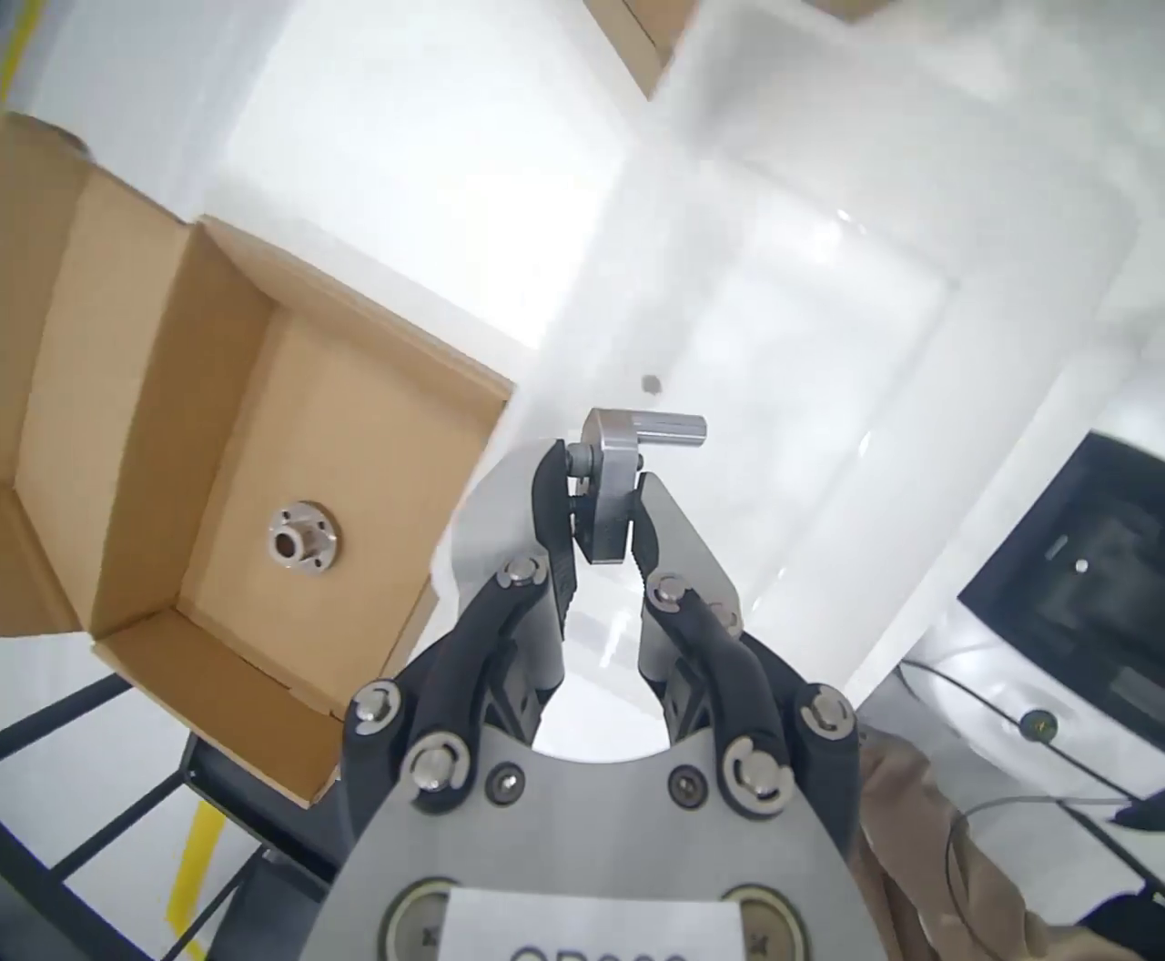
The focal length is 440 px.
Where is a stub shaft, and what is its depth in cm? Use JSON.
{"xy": [629, 447], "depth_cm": 12.6}
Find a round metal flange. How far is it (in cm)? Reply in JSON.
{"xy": [304, 537], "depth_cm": 31.1}
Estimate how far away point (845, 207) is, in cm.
23.4
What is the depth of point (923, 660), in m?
0.537
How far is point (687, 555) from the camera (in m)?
0.105
